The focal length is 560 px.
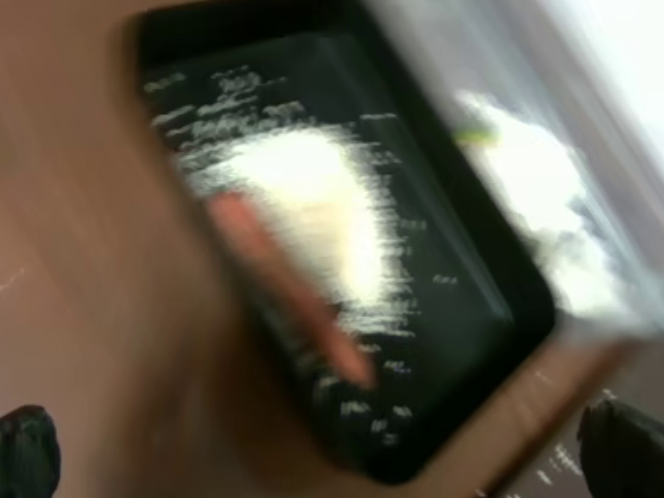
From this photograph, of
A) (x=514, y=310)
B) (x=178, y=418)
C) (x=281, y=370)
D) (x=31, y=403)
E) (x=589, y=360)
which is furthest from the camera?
(x=589, y=360)

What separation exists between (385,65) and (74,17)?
19.7 centimetres

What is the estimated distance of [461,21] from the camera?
1.521ft

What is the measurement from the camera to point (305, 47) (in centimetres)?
37.3

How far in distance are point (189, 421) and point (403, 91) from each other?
0.250 meters

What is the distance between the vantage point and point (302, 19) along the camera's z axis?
37.0 centimetres

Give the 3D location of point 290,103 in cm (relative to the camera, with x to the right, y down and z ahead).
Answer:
(-2.7, -9.2, 35.1)

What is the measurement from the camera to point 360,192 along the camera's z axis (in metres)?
0.353

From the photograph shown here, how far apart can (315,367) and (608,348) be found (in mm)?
250

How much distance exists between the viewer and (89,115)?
0.288 meters

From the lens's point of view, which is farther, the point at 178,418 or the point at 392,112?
the point at 392,112

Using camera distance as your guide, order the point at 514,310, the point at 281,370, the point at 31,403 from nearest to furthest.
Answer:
the point at 31,403 → the point at 281,370 → the point at 514,310

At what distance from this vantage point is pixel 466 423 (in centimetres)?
33.3

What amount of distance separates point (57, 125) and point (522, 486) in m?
0.336

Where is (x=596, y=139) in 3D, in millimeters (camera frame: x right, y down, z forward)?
(202, -84, 429)

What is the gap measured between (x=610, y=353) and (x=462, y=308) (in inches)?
5.64

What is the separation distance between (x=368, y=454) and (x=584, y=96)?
1.019ft

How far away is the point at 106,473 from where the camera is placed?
24.1 cm

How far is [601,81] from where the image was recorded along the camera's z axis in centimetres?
41.5

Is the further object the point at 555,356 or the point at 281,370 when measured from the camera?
the point at 555,356

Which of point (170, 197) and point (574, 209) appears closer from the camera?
point (170, 197)

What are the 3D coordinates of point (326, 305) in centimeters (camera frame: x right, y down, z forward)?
(-0.4, 3.2, 31.5)

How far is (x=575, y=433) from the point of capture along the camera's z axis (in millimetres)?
377
